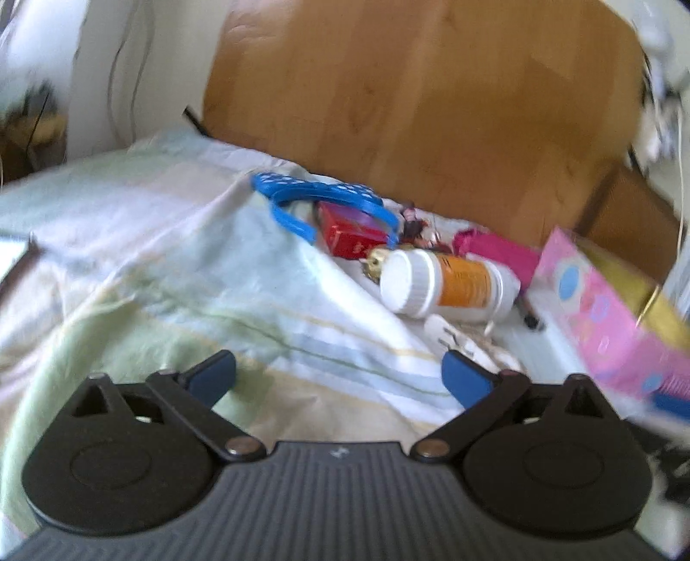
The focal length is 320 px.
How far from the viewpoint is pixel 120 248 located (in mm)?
218

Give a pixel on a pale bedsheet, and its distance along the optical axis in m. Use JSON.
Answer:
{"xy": [181, 276], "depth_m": 0.208}

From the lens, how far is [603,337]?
228 mm

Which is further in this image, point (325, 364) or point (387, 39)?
point (387, 39)

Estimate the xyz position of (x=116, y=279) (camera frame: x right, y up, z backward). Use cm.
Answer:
(-14.7, -0.2, -17.7)

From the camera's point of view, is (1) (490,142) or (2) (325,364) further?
(1) (490,142)

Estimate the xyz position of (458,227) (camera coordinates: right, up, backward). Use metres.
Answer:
(0.185, 0.074, -0.464)

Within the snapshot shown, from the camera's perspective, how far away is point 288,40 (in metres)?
0.415

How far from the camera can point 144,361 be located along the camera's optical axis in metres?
0.142

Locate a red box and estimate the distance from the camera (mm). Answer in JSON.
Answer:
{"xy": [349, 237], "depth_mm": 289}

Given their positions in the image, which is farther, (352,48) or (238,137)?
(238,137)

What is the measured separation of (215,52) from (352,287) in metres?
0.512

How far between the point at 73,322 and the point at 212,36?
21.65 inches

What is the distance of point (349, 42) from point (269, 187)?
28.6 centimetres

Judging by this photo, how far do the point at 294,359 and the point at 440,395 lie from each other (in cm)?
8.8

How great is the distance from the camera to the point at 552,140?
0.414 meters

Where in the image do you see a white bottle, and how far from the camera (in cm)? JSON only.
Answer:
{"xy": [449, 285], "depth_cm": 22.4}

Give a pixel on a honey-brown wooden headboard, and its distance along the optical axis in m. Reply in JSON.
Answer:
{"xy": [431, 99], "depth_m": 0.425}

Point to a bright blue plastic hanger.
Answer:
[302,203]

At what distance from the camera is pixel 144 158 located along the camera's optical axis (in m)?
0.406

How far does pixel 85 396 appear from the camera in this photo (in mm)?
65

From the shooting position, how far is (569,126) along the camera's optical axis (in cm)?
39.0
